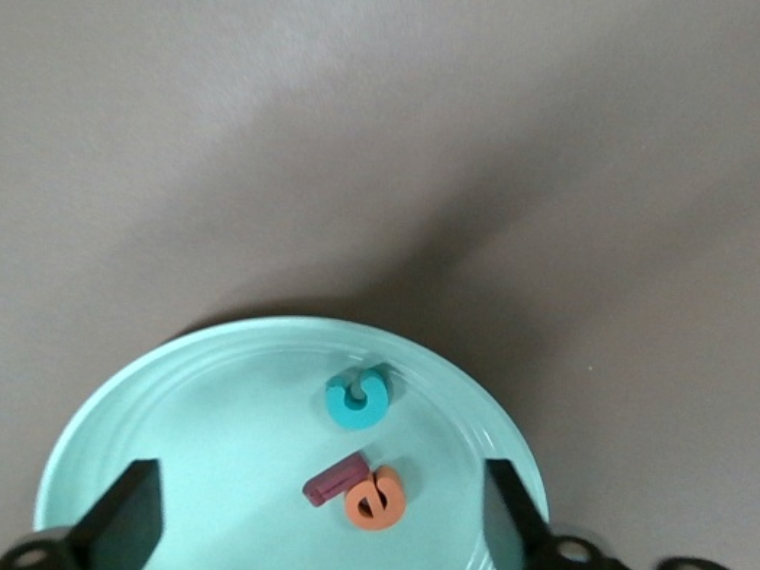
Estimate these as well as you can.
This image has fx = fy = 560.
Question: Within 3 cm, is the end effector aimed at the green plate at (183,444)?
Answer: No

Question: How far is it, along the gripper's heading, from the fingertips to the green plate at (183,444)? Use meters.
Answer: 0.055 m

